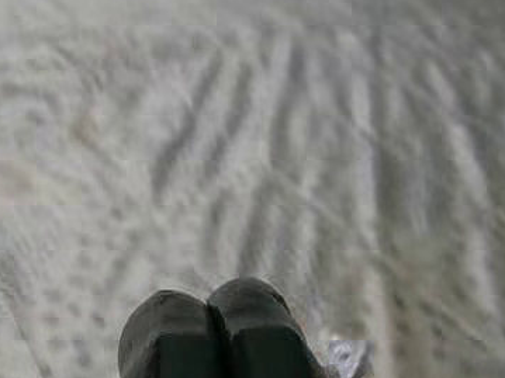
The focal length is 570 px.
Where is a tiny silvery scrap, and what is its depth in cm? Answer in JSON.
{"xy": [346, 359], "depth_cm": 26.6}
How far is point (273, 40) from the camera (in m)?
0.545
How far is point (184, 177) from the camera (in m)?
0.371
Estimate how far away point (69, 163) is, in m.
0.381
